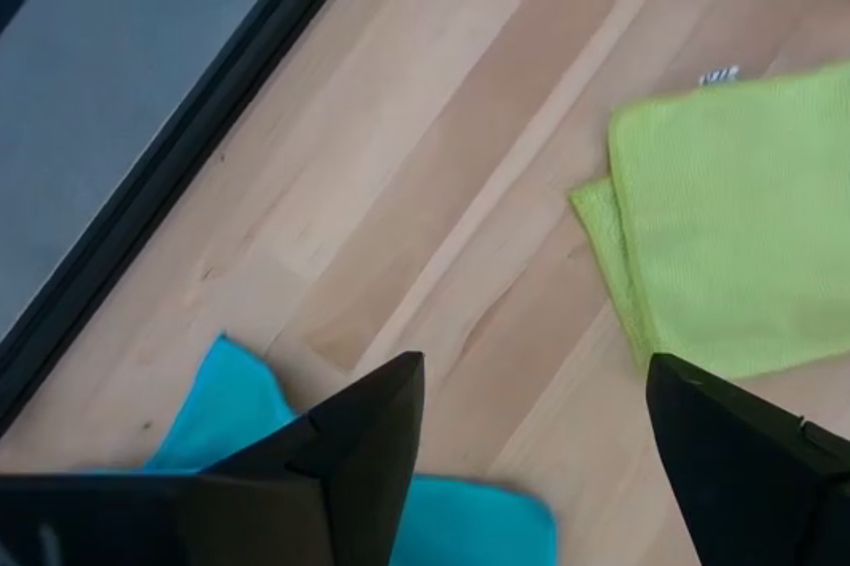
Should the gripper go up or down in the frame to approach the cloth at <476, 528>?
down
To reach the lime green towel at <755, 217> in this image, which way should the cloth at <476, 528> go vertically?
up
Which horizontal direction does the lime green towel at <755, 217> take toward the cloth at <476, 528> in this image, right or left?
left
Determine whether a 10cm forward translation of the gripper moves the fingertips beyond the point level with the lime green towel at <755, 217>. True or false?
False.
